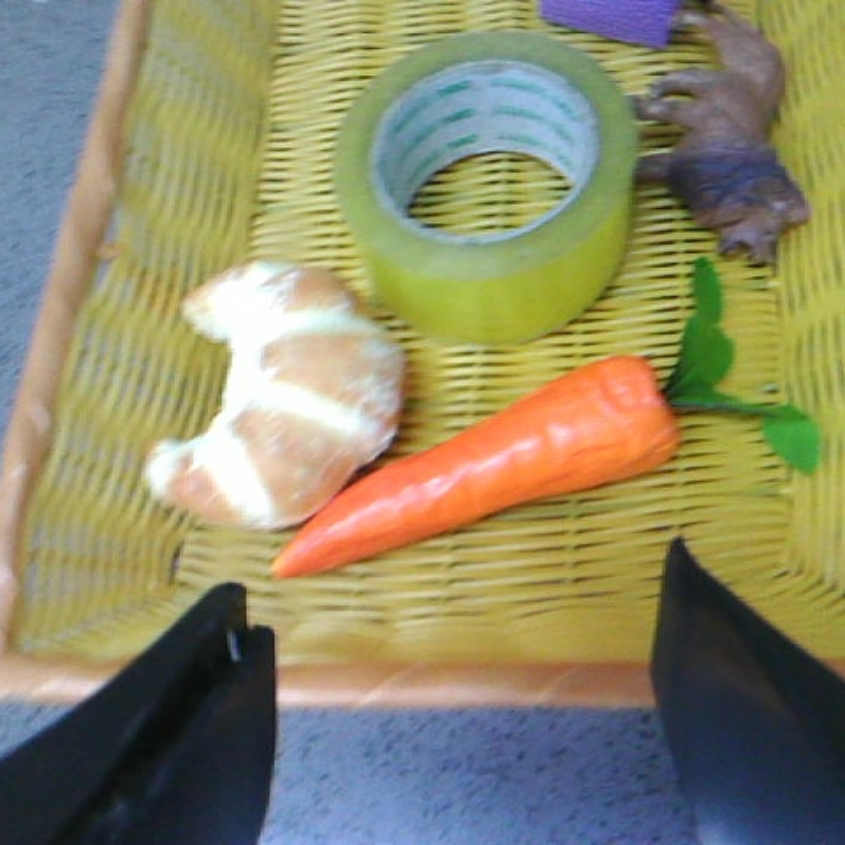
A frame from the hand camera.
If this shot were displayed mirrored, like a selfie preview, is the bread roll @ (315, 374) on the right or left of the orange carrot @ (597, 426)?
right
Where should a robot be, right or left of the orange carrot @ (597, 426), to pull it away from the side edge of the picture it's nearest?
left
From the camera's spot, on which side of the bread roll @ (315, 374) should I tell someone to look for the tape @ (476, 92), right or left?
right
